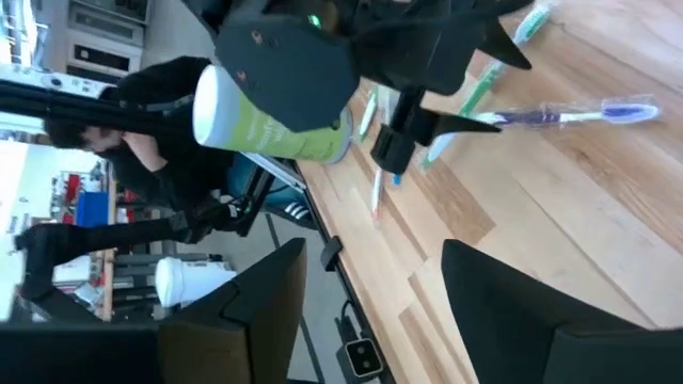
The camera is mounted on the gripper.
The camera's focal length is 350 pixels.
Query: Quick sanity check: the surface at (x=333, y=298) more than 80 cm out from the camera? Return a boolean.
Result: true
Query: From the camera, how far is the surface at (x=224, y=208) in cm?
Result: Depth: 82.0 cm.
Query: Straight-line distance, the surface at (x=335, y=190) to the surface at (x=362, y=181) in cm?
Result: ~6.7 cm
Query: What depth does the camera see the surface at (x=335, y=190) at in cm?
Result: Estimated at 57.0 cm.
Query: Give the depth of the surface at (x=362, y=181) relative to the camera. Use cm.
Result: Close to 51.8 cm.
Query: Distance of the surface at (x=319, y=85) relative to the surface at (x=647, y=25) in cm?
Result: They're about 26.0 cm apart.
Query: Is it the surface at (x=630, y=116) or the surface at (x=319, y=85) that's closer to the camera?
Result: The surface at (x=319, y=85) is the nearer one.
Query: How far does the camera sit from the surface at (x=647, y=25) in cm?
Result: Roughly 25.9 cm.
